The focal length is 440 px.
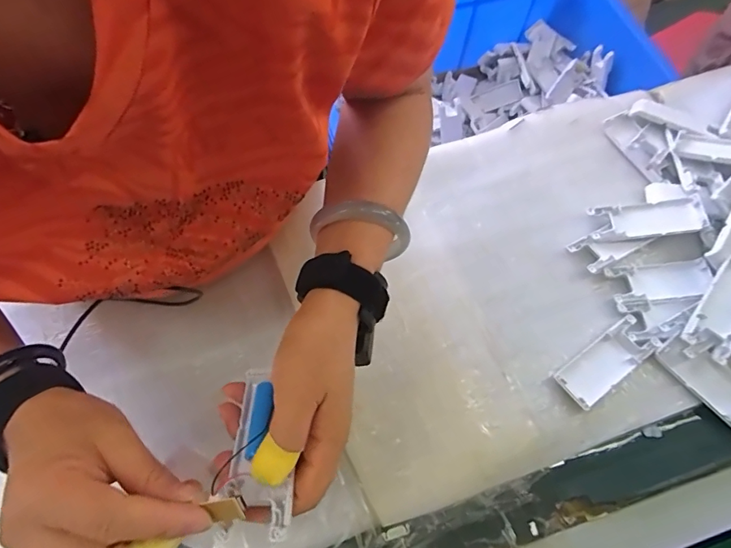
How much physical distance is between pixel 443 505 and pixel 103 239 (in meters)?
0.336

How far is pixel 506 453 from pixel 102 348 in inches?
15.43

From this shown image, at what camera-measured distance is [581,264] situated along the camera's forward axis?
0.478 metres

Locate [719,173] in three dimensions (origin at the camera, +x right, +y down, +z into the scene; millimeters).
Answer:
(382, -108, 494)

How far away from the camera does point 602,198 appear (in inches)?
19.90

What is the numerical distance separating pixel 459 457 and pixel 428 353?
0.311ft

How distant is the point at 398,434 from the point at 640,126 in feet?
1.514

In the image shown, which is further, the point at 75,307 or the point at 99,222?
the point at 75,307

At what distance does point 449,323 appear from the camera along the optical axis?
44.0 cm

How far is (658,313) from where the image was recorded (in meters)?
0.446

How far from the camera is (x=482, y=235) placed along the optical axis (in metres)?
0.485

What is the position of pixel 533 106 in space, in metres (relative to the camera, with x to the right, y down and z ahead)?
(0.307, -0.308, 0.827)

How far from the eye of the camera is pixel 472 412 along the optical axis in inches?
15.99

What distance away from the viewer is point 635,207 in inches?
19.31

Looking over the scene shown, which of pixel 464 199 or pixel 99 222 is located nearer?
pixel 99 222

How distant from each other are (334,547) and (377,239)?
0.262 meters

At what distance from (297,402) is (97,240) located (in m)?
0.151

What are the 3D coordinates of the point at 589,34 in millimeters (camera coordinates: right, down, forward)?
(397, -426, 805)

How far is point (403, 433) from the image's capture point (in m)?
0.403

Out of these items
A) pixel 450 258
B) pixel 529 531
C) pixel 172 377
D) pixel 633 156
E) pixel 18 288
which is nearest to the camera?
pixel 18 288

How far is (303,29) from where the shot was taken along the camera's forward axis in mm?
185

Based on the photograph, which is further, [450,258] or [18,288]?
[450,258]

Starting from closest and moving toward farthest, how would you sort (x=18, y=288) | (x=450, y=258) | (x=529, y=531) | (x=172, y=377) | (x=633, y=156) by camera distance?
(x=18, y=288)
(x=529, y=531)
(x=172, y=377)
(x=450, y=258)
(x=633, y=156)
